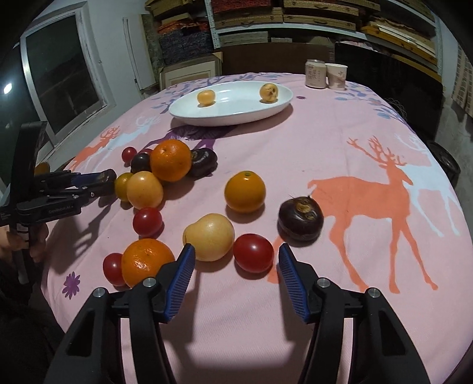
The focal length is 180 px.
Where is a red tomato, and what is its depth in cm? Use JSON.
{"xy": [253, 252], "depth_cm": 12.1}
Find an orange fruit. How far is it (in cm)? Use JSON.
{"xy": [244, 192], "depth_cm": 15.1}
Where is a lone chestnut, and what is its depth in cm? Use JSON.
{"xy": [300, 219], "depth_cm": 13.7}
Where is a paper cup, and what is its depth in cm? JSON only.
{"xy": [336, 76], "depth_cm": 38.6}
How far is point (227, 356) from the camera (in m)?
0.090
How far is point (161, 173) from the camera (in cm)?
17.8
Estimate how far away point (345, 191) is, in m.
0.171
